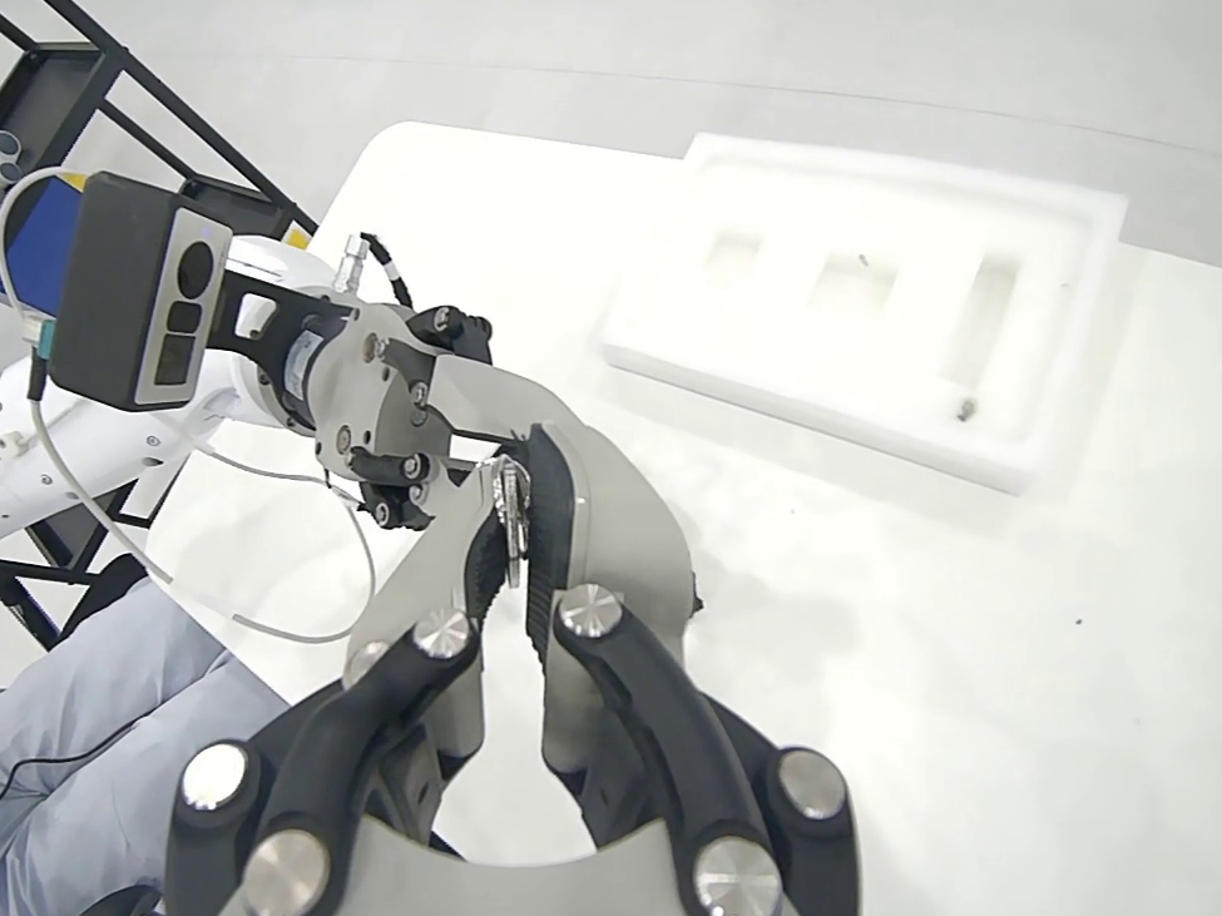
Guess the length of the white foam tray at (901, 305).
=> 29.9 centimetres
